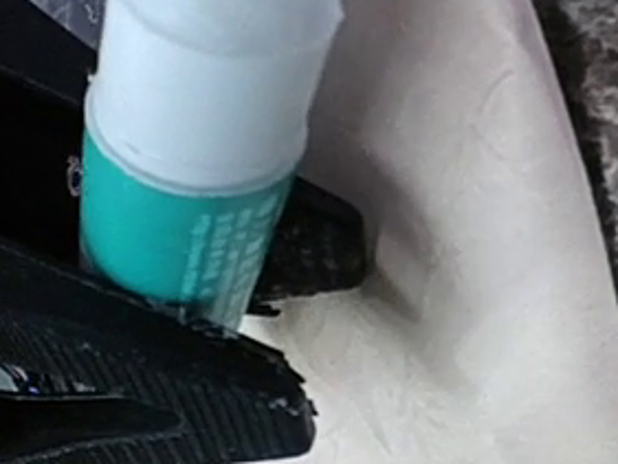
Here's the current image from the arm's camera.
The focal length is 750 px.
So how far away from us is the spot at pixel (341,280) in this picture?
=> 10.9 cm
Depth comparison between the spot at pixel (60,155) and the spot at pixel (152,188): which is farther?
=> the spot at pixel (60,155)
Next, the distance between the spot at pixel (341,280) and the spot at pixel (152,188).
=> 4.5 cm
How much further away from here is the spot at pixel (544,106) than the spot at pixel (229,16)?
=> 2.0 cm
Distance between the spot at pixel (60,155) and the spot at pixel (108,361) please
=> 4.2 cm
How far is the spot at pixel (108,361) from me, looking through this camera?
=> 8.0 cm
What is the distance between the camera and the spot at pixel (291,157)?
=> 7.4 cm
